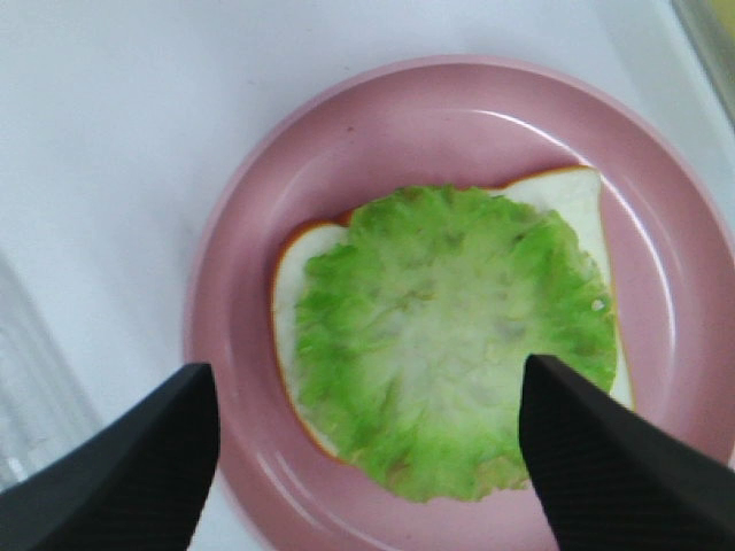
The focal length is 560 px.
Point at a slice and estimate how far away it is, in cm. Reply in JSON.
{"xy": [411, 310], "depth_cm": 20.3}
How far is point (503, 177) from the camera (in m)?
0.231
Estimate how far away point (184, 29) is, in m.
0.226
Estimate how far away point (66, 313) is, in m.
0.218
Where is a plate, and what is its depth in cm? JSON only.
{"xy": [465, 121], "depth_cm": 22.4}
